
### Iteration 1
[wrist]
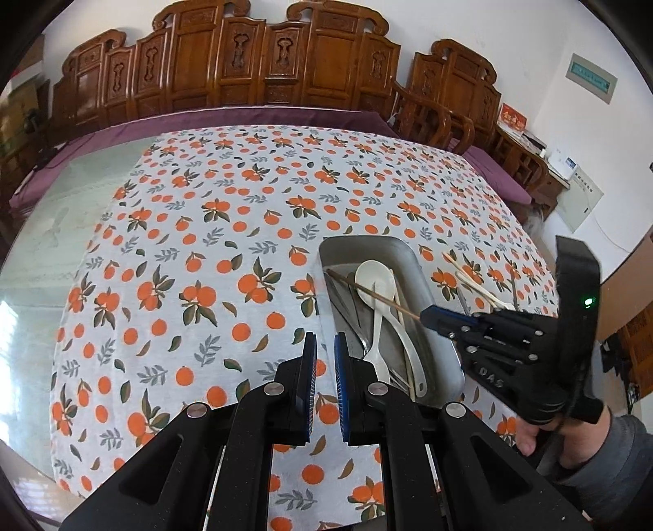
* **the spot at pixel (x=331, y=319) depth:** 27.2 centimeters
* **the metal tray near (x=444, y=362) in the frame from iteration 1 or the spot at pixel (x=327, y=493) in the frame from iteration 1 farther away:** the metal tray near (x=444, y=362) in the frame from iteration 1

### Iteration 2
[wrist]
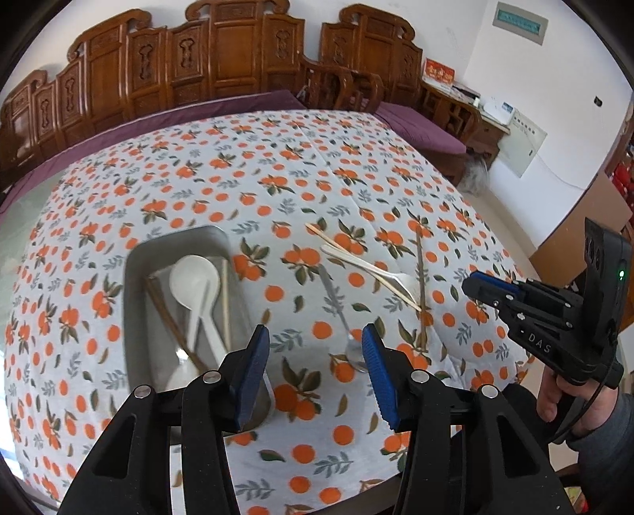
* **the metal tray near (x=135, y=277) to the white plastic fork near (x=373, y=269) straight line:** 28.7 centimeters

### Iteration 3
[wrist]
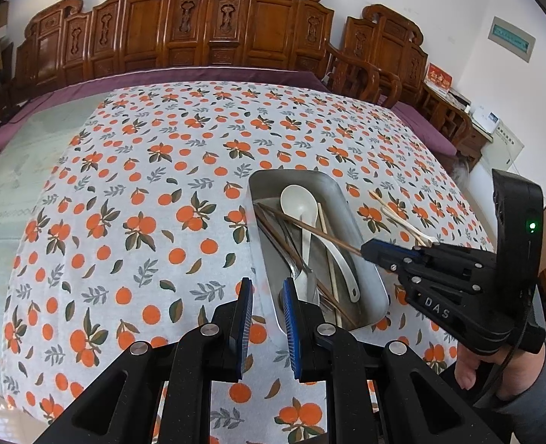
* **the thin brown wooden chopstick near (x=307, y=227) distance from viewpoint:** 28.5 centimeters
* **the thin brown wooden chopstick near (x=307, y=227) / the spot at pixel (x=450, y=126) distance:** 152.3 centimeters
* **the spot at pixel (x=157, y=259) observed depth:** 25.0 centimeters

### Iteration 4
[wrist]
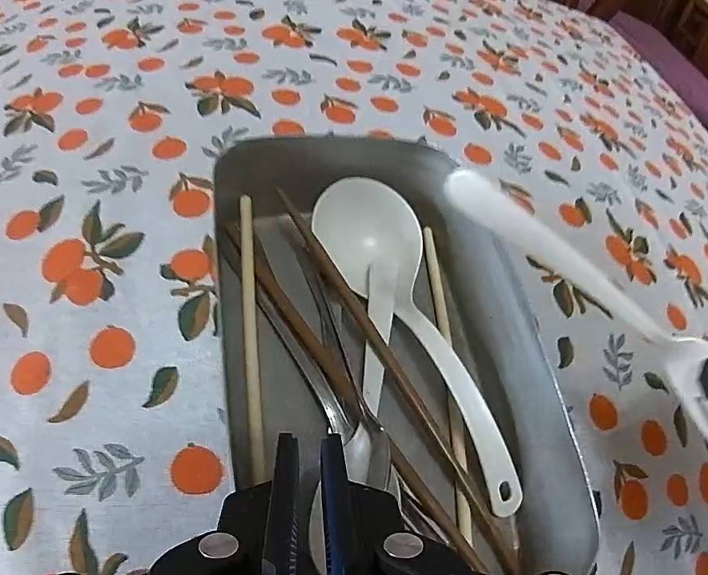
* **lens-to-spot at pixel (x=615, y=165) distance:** 38.8 centimeters
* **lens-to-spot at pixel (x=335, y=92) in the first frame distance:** 103.5 centimeters
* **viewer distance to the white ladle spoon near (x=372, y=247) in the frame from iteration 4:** 23.8 centimeters
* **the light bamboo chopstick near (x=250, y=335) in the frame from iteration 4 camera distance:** 21.0 centimeters
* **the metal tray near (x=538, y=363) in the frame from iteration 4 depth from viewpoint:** 18.6 centimeters
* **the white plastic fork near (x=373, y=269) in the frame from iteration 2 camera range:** 30.0 centimeters
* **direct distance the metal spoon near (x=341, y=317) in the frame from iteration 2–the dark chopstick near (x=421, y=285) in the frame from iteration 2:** 12.7 centimeters
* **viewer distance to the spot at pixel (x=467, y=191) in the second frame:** 150.3 centimeters
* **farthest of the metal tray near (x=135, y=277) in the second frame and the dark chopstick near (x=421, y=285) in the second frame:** the dark chopstick
